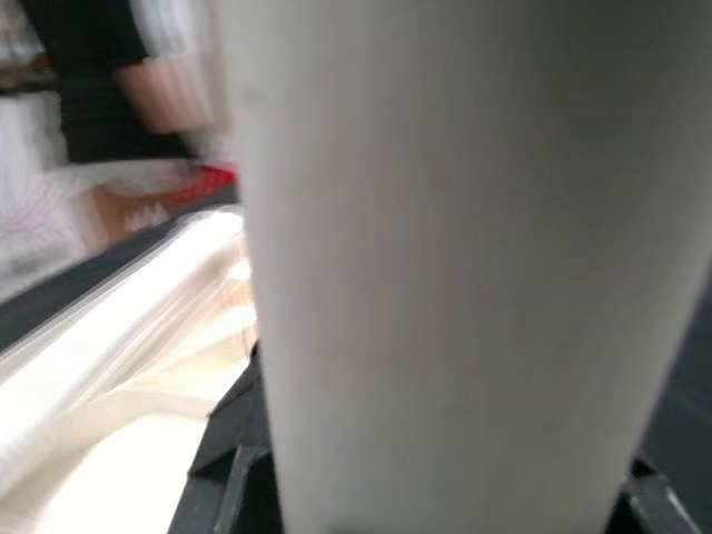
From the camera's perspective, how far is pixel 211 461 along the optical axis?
6.5cm

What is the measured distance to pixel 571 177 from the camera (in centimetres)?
4.3

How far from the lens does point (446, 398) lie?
1.99 inches

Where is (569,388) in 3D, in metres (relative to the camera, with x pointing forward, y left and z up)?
(0.050, -0.023, -0.014)

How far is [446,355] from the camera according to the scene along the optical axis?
4.9 cm

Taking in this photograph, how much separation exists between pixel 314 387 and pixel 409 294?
0.018m

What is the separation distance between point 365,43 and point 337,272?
0.022m

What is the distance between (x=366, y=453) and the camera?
5.6 cm

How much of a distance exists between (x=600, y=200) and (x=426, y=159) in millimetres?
17

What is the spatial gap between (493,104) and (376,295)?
0.071ft

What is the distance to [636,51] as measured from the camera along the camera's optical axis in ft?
0.133

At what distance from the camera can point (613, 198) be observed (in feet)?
0.144

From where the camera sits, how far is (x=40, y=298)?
1.577ft

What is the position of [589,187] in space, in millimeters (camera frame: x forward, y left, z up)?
(43, -22, 7)

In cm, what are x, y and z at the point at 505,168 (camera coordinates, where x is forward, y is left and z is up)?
(4.3, -1.4, 0.9)

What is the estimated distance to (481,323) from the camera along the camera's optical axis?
4.7 cm
